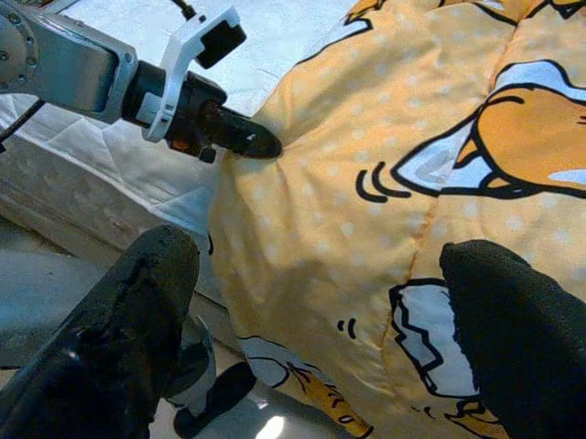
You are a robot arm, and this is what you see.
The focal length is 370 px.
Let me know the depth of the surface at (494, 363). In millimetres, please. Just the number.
79

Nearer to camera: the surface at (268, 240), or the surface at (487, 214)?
surface at (487, 214)

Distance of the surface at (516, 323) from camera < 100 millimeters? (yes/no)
yes

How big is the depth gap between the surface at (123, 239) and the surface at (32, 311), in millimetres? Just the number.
338

